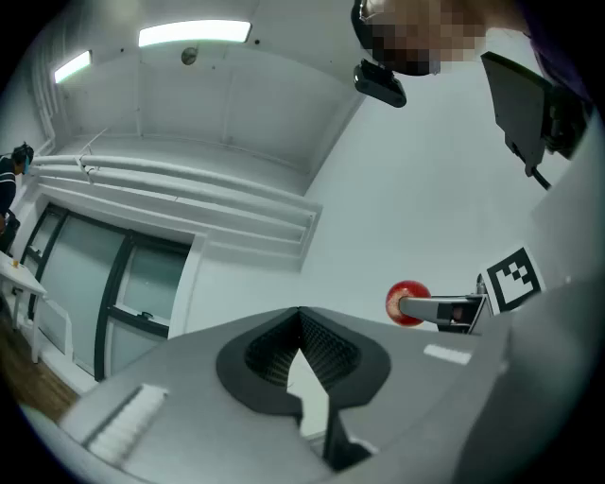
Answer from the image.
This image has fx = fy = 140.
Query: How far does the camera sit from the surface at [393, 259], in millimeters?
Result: Around 492 millimeters.
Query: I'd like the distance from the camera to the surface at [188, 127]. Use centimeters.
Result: Looks like 137.3 centimeters.
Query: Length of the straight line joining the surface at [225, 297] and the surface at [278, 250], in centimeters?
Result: roughly 63.1 centimeters
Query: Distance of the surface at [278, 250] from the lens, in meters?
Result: Estimated at 1.365 meters.
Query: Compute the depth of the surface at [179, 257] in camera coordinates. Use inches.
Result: Its depth is about 46.7 inches.
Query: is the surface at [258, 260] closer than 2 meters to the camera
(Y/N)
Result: Y
